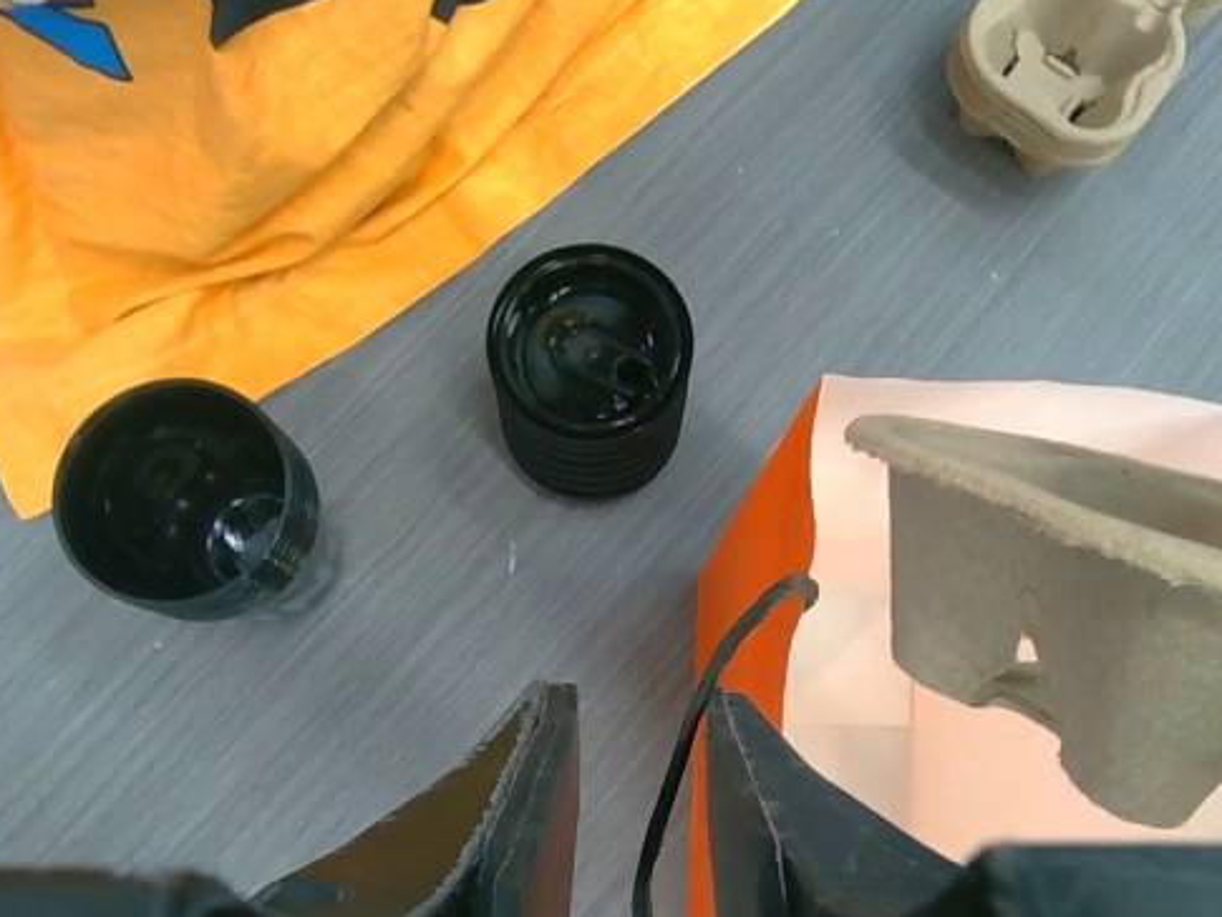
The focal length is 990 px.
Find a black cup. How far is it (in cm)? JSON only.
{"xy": [185, 497], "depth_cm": 43.6}
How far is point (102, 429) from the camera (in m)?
0.38
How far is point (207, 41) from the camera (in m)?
0.36
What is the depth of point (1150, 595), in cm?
12.3
